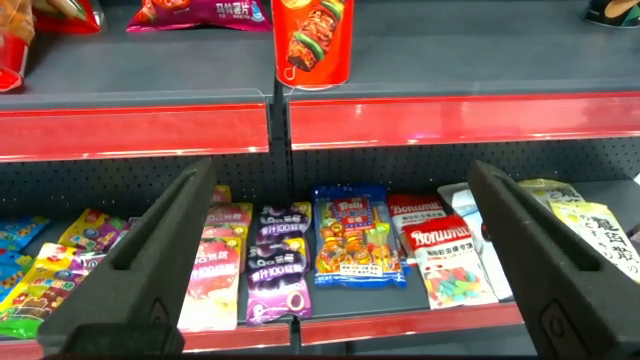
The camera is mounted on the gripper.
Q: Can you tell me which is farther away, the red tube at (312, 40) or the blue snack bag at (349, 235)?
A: the blue snack bag
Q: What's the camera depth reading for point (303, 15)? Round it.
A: 24 cm
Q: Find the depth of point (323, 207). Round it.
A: 68 cm
